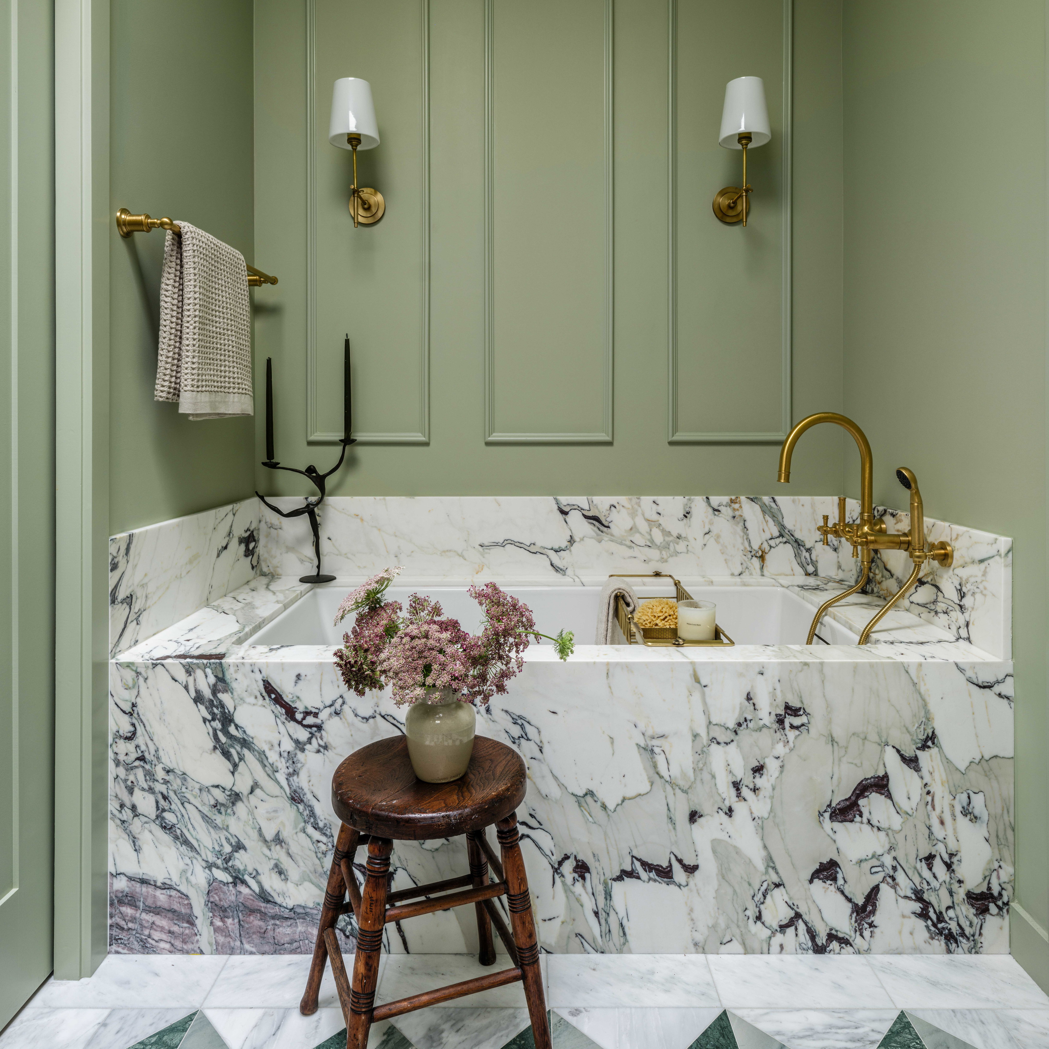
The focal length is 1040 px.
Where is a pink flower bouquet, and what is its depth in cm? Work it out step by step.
Pixel: (435, 644)
Edges: (345, 642), (574, 646)
Span in pixels = √((574 - 345)² + (646 - 642)²) = 229 px
Real span ≈ 38.9 cm
Depth = focal length · real span / span in pixels = 1040 · 38.9 / 229 = 176.7 cm
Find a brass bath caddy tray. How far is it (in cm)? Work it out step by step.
Pixel: (660, 631)
Edges: (609, 577), (733, 644)
Span in pixels = √((733 - 609)² + (644 - 577)²) = 141 px
Real span ≈ 31.7 cm
Depth = focal length · real span / span in pixels = 1040 · 31.7 / 141 = 233.8 cm
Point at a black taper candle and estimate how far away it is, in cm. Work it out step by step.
Pixel: (268, 409)
Edges: (268, 357), (268, 462)
Span in pixels = 462 - 357 = 105 px
Real span ≈ 28.3 cm
Depth = focal length · real span / span in pixels = 1040 · 28.3 / 105 = 280.3 cm
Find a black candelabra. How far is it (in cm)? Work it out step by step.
Pixel: (309, 469)
Edges: (309, 582), (347, 335)
Span in pixels = √((347 - 309)² + (582 - 335)²) = 250 px
Real span ≈ 67.5 cm
Depth = focal length · real span / span in pixels = 1040 · 67.5 / 250 = 280.8 cm
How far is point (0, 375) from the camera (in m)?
1.845
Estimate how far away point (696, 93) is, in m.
2.803
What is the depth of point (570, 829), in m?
2.028
